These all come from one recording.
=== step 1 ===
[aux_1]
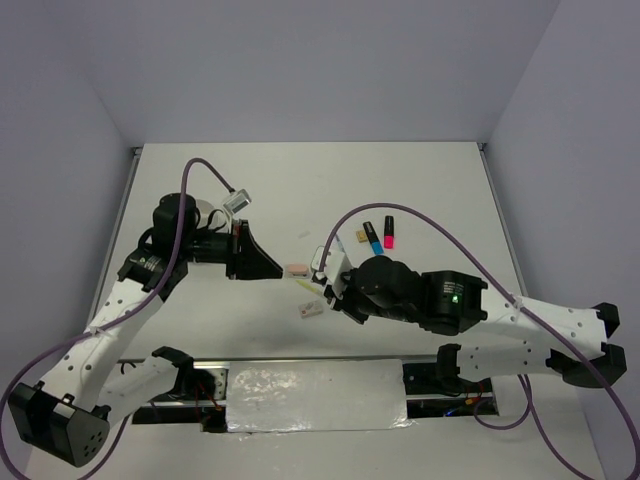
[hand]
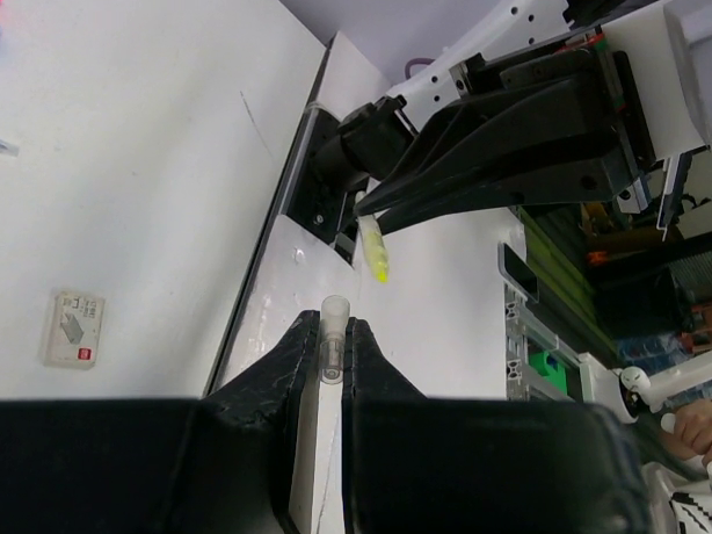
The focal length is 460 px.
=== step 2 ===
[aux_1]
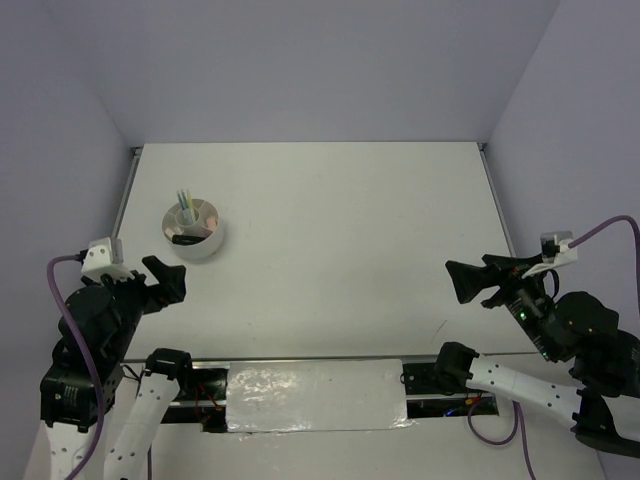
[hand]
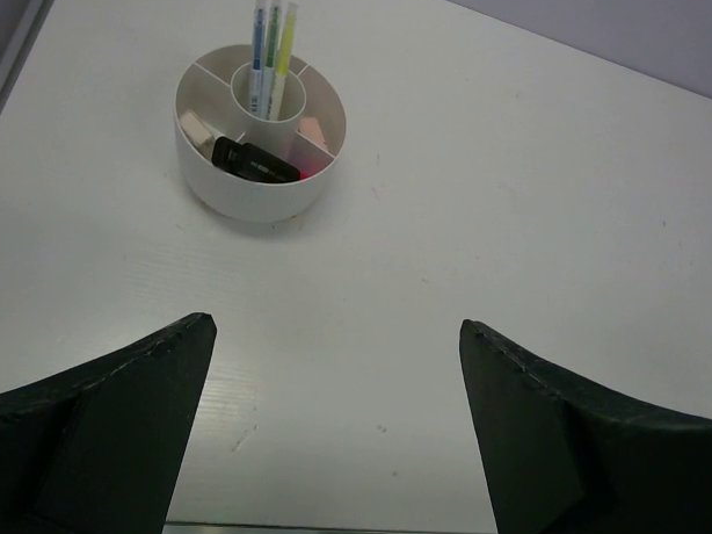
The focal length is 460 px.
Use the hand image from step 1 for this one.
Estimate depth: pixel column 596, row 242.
173.1 in

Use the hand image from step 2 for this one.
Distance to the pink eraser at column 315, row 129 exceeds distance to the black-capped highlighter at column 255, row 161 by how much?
3.0 in

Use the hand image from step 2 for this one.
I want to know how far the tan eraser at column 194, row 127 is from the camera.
14.8 in

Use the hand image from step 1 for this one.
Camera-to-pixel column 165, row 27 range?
19.7 in

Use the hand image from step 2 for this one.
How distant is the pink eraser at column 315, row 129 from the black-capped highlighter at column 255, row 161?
3.9 in

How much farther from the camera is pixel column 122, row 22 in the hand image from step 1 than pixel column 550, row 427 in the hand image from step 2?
15.1 in

